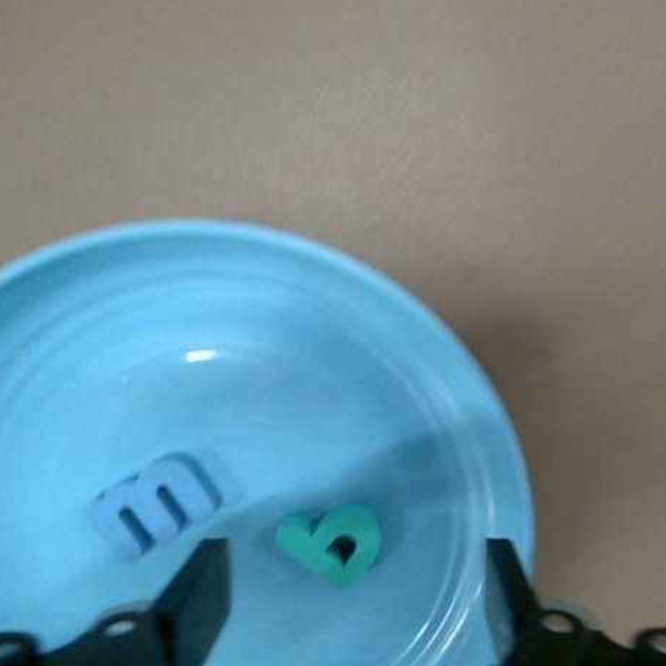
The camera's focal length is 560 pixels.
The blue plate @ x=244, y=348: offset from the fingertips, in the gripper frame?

3.6 centimeters to the left / 6.1 centimeters up / 1.7 centimeters forward

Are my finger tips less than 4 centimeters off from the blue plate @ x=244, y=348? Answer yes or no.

no

